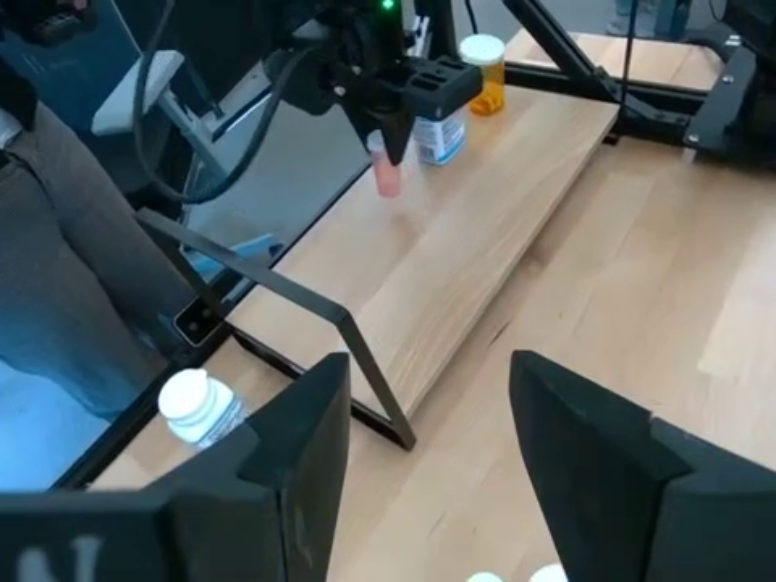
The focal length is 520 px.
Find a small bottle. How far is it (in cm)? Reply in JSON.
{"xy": [202, 409], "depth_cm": 38.4}
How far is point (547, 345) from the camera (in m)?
0.44
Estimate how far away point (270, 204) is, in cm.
202.9
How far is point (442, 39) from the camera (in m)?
0.63
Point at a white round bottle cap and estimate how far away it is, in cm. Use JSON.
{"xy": [482, 49], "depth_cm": 53.5}
